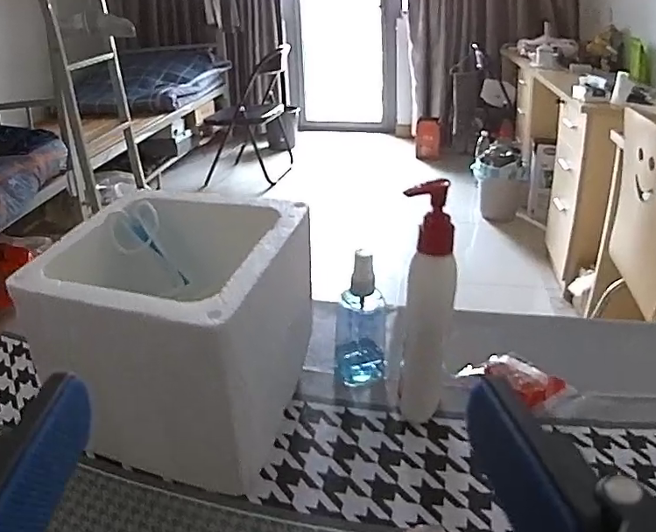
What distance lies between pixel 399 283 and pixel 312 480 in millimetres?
1762

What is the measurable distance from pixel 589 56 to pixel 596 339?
100.26 inches

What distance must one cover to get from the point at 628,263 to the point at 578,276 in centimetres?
71.5

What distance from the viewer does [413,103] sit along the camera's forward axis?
12.070 ft

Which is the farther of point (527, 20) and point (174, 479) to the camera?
point (527, 20)

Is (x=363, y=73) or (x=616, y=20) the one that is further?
(x=363, y=73)

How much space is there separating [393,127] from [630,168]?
2.88 meters

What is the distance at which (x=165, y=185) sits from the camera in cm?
304.0

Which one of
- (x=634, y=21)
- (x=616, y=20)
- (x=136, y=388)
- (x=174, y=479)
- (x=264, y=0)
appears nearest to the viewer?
(x=136, y=388)

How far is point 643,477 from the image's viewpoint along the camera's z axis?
1.159 feet

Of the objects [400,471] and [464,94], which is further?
[464,94]

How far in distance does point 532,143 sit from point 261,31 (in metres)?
2.09

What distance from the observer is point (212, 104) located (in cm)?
349.9

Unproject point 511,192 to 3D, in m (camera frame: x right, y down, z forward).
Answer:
(0.911, -0.348, 2.526)

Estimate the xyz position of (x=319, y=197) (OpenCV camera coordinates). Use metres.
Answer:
(-0.046, -0.368, 2.870)

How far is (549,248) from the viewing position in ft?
6.98

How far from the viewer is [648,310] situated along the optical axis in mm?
1071

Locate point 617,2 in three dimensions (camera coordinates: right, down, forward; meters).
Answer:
(1.632, -1.404, 2.383)

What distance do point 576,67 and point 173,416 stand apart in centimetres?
261.9

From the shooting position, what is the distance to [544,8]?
3.18 metres

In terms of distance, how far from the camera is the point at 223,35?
11.227 feet

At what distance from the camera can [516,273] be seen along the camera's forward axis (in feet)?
7.05

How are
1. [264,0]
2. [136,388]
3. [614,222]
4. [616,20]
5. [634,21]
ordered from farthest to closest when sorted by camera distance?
[264,0] > [616,20] > [634,21] > [614,222] > [136,388]
